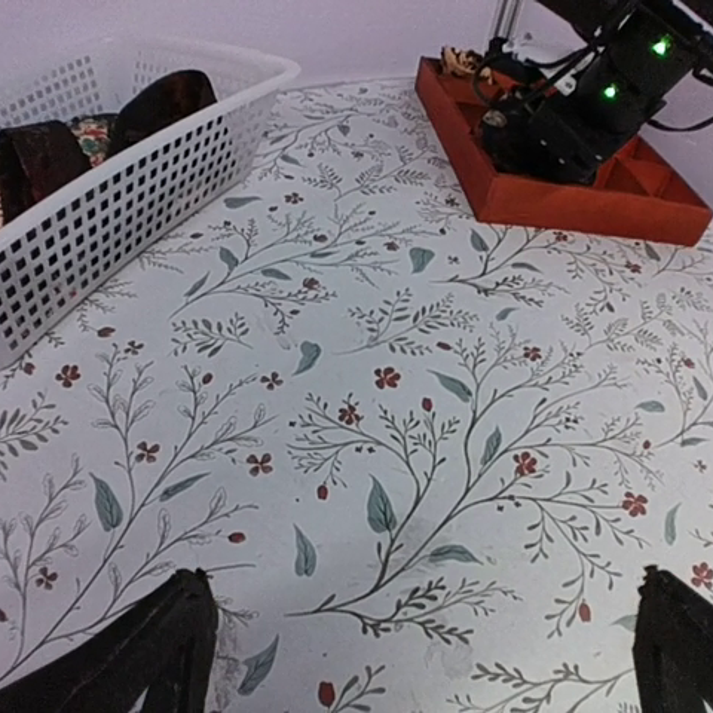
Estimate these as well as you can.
Query: What is the distance that the fingertips are from the orange tray at (x=639, y=199), in cm?
Result: 44.8
